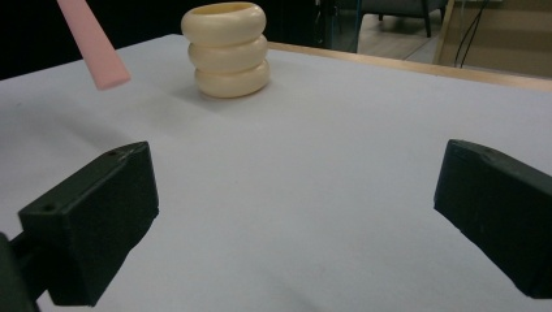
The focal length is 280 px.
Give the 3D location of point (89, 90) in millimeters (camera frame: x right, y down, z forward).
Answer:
(-282, -99, 425)

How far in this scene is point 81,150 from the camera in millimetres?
290

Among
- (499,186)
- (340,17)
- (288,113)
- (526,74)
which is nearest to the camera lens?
(499,186)

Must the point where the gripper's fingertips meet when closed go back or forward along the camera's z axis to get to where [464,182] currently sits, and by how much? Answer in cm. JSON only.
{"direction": "back", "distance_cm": 3.2}

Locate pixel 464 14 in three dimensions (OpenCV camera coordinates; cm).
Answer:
(82.7, -61.8, 123.0)

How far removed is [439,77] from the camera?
1.221 ft

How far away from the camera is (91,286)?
61 mm

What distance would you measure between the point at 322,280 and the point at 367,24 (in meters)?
3.94

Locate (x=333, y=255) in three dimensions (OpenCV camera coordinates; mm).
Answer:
(35, 60, 171)

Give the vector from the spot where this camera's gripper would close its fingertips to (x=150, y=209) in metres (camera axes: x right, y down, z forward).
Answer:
(-0.047, 0.010, -0.026)

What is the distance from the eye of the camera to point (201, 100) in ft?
1.21

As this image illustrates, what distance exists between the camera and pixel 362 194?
0.21 meters

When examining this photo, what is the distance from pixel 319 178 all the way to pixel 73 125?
0.990 ft

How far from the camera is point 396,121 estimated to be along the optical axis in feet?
0.95

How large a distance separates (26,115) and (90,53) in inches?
7.88

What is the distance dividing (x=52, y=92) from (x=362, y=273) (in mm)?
500

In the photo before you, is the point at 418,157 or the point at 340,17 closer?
the point at 418,157

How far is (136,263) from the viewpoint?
0.18 meters

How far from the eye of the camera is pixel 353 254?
171 millimetres

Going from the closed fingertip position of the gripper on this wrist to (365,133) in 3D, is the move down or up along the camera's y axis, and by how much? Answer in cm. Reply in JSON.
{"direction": "up", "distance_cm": 2.9}

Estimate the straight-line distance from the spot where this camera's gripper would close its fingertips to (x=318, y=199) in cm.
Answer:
10.4

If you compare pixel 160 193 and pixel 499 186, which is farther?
pixel 160 193

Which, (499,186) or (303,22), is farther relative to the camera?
(303,22)

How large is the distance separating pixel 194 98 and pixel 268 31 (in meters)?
1.15

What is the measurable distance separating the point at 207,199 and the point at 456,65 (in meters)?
1.52

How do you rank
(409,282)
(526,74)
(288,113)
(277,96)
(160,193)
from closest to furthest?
(409,282)
(160,193)
(288,113)
(277,96)
(526,74)

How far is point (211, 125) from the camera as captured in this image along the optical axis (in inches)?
12.33
